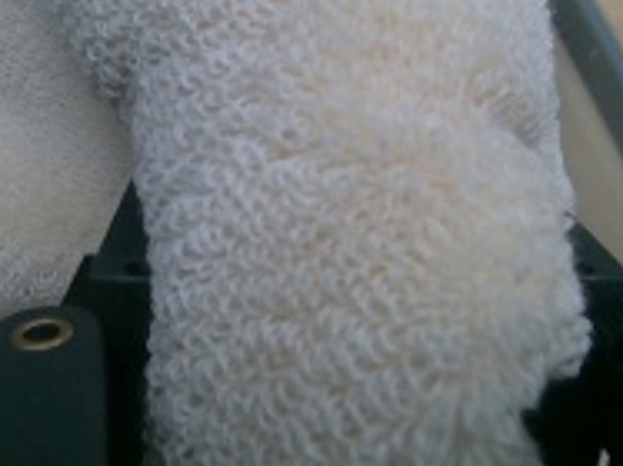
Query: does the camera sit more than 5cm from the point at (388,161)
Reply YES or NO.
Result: YES
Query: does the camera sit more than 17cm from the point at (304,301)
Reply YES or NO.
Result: NO
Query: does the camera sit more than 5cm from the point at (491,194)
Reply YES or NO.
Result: YES
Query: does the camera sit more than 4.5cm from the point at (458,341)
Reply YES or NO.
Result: YES
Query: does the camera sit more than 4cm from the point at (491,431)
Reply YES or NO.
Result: YES
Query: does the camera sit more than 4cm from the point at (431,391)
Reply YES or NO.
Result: YES
